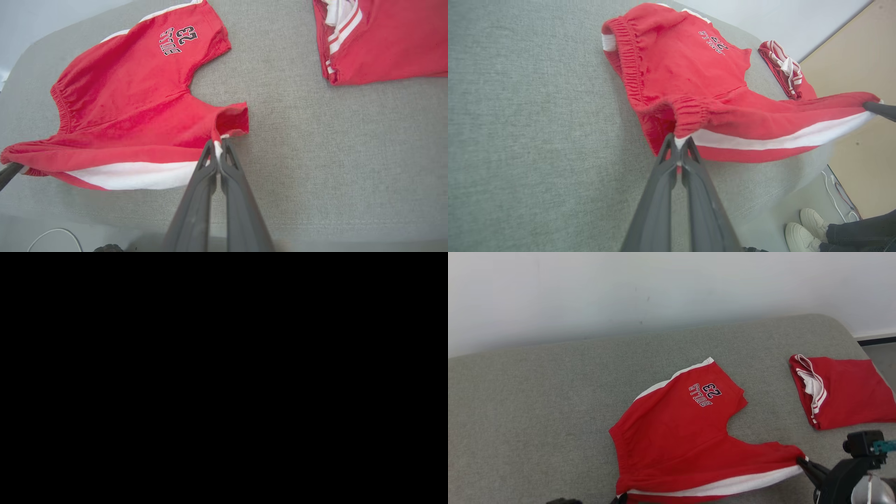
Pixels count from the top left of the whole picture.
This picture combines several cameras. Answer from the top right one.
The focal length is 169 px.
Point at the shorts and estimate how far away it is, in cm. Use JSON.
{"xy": [693, 80], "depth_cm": 22.0}
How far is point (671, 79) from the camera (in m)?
0.20
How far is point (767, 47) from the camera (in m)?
0.45
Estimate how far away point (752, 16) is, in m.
0.74
